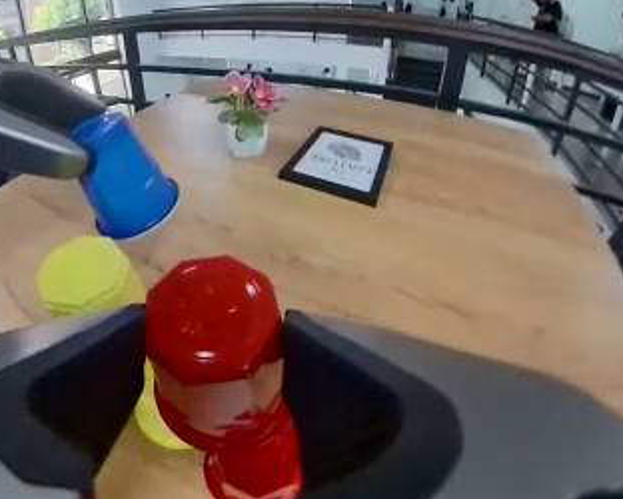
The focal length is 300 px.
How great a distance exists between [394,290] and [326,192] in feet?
0.589

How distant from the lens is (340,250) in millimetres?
378

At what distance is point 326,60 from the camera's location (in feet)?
15.804

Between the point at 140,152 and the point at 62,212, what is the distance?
0.299 metres

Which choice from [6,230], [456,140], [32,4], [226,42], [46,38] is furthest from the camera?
[226,42]

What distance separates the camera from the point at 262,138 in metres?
0.479

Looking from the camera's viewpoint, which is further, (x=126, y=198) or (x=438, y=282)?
(x=438, y=282)

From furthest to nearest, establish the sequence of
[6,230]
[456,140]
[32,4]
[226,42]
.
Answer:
[226,42], [32,4], [456,140], [6,230]

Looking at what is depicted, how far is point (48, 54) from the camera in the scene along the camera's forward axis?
3186 mm

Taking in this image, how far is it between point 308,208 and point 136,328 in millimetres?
354

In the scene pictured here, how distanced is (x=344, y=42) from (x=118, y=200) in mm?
5680

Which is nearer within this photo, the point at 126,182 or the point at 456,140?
the point at 126,182

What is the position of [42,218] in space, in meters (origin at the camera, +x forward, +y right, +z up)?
(0.324, -0.379, 0.023)

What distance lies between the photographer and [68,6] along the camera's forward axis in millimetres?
3109

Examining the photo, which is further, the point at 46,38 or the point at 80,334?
the point at 46,38

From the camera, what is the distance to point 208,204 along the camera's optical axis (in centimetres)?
40.3

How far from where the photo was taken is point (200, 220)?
379mm

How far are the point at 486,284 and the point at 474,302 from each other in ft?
0.122

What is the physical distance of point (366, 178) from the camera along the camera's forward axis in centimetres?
48.1

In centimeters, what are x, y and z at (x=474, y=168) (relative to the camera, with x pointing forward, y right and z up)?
(56.4, 31.4, 13.6)

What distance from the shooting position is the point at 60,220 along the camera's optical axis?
33.0cm

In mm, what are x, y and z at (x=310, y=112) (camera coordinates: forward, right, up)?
(673, 9, 316)

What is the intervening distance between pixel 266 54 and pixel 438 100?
5.400 m
